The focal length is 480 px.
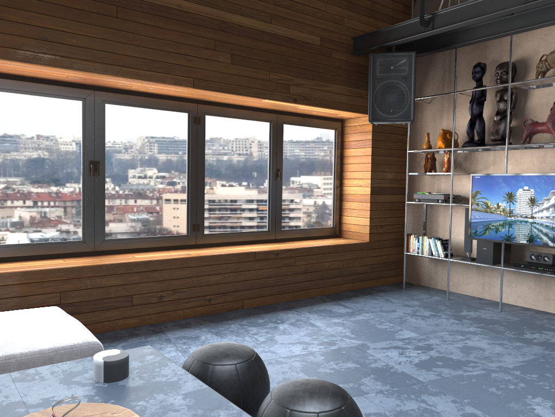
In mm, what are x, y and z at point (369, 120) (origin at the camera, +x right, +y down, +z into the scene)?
(940, -880, 4888)

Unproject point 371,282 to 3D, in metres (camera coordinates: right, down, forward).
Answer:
(1.08, 0.86, 5.54)

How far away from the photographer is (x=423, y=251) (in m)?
5.28

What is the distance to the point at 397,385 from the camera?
9.23 feet

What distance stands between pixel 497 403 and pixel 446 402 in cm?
28

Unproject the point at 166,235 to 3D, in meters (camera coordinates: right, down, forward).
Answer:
(-1.04, 0.26, 4.47)

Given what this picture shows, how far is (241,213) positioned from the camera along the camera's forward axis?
16.3 feet

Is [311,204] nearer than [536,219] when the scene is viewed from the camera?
No

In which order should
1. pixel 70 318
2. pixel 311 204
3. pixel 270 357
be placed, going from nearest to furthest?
pixel 70 318 < pixel 270 357 < pixel 311 204

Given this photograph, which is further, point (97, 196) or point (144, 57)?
point (97, 196)

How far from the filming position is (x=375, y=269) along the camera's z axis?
18.3 ft

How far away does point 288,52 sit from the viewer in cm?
464

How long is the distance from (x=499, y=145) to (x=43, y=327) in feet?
13.4

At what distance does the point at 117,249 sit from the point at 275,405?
9.67 ft

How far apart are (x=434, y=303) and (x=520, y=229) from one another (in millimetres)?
1097

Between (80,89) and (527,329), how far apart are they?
4.18m

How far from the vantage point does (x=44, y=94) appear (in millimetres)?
3790

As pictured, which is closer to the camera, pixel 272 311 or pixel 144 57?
pixel 144 57

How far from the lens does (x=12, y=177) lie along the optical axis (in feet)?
12.1

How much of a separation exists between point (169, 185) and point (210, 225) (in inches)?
22.7

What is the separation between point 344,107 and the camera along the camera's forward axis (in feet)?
16.9

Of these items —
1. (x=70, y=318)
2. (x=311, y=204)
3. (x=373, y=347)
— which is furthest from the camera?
(x=311, y=204)

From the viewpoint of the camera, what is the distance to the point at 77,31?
348 cm
